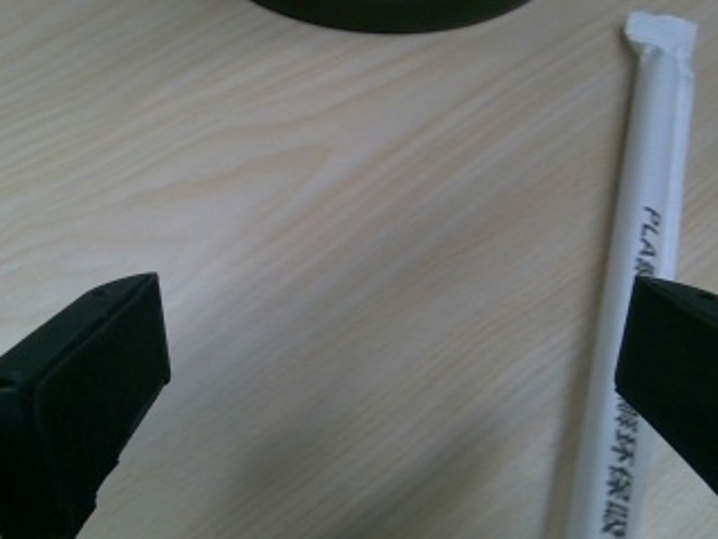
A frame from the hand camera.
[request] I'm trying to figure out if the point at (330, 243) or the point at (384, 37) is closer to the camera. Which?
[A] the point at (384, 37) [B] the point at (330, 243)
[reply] B
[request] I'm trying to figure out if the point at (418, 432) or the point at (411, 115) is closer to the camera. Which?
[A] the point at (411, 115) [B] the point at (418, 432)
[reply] B
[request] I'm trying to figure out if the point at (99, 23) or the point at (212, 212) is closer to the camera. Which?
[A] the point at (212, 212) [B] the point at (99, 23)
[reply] A
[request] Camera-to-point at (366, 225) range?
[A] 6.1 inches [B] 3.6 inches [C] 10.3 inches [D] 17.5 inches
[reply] A
